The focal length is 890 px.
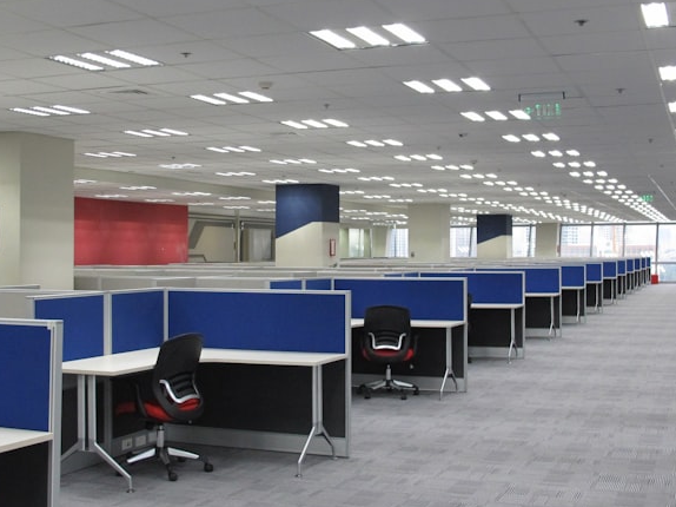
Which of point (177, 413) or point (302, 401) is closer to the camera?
point (177, 413)

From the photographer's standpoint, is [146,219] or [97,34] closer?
[97,34]

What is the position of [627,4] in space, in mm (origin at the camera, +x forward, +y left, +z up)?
(5378, -1729, 1491)

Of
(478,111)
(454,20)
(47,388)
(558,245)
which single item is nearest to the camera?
(47,388)

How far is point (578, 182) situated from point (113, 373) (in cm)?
1551

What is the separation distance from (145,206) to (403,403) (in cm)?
1851

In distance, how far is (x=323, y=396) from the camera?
5.81 m

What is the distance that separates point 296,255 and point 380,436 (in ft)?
38.0

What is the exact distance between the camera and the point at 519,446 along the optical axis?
238 inches

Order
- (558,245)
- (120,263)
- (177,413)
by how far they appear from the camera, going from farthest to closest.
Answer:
(558,245) > (120,263) > (177,413)

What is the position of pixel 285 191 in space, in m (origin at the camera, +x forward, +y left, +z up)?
(18.48, 1.10, 1.29)

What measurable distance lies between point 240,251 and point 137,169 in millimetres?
17305

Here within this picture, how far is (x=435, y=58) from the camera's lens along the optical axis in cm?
694

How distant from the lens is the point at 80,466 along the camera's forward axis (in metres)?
5.30

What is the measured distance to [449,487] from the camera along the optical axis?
4.97 m

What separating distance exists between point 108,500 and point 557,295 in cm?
1046

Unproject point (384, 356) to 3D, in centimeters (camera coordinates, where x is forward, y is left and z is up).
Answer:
(757, -39, -88)

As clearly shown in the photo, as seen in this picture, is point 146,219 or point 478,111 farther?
point 146,219

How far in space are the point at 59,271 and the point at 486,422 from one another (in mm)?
6469

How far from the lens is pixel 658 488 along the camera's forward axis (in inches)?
197

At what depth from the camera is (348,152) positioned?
13.2 m

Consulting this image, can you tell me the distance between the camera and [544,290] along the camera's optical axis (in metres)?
13.8

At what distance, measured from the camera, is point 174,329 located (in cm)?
596
